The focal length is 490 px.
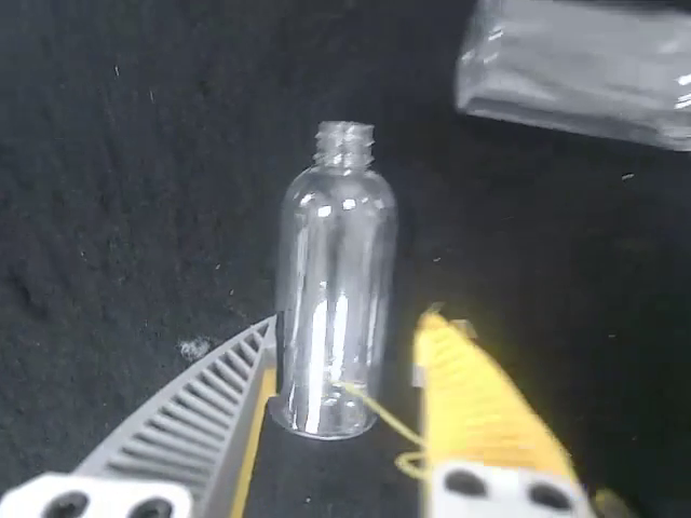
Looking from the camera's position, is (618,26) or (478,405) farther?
(618,26)

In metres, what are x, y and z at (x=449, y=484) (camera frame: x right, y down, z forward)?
(0.018, 0.035, 0.075)

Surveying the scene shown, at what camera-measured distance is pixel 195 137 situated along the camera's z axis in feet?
0.628

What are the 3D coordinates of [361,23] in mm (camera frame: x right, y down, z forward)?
(11, -84, 180)

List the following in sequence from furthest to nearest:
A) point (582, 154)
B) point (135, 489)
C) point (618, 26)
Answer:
point (582, 154) > point (618, 26) > point (135, 489)

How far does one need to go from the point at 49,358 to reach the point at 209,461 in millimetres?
168

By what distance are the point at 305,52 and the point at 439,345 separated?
0.122 meters

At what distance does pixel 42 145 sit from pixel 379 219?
14.0 cm

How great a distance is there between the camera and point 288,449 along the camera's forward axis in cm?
22.1

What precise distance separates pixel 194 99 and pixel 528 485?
169mm

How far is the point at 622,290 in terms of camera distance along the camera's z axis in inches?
7.84

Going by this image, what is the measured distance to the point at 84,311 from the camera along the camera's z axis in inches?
8.23

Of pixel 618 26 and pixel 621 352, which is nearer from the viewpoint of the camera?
pixel 618 26

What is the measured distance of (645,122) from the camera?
0.168m

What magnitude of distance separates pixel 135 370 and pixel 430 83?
0.559 ft

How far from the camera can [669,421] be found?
213 millimetres

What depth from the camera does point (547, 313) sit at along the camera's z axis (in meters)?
0.202

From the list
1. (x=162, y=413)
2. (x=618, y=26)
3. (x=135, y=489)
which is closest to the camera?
(x=135, y=489)

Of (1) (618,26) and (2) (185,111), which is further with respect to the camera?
(2) (185,111)

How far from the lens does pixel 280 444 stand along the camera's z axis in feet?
0.724

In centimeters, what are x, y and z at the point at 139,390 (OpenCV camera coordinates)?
(-8.5, 6.0, 21.7)

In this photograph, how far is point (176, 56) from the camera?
0.185 m

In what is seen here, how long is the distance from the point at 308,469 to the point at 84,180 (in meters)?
0.157
